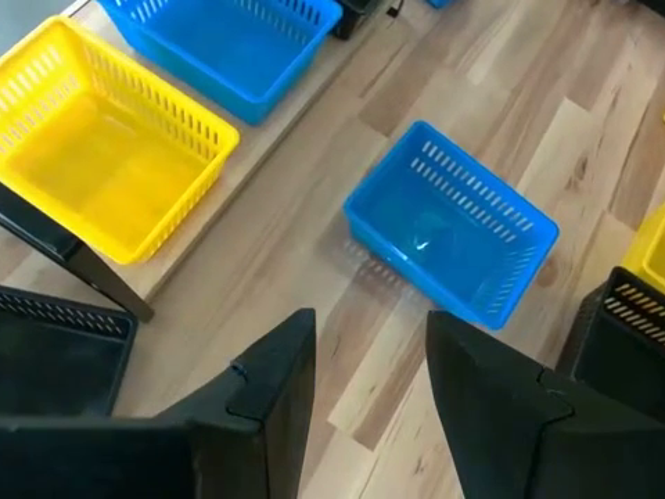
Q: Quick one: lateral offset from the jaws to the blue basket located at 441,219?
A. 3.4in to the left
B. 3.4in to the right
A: B
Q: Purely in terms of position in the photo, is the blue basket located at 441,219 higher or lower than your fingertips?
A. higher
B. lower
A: A
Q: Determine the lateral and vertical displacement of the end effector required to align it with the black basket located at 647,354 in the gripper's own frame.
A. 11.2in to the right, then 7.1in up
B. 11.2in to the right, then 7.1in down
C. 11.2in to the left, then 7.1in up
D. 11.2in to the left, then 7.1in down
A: B
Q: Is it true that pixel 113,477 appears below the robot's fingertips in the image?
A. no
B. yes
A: B
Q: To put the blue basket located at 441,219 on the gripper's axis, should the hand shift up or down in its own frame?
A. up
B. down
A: B
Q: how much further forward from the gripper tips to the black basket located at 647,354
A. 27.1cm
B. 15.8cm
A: A
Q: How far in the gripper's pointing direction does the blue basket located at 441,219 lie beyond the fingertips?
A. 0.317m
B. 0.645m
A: A
